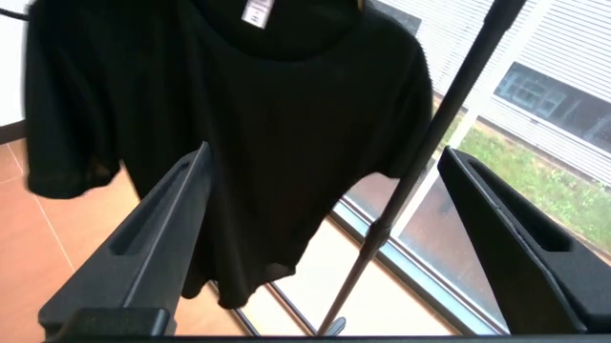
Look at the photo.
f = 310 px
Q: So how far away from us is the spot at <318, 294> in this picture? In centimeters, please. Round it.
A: About 113 centimeters.
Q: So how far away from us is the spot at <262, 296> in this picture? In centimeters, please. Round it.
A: About 111 centimeters.
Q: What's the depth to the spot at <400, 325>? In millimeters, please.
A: About 1108 millimeters.
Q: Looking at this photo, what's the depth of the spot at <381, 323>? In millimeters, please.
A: About 1103 millimeters.
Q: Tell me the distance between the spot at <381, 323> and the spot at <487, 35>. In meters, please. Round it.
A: About 1.12 meters.
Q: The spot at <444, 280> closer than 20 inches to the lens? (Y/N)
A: N.
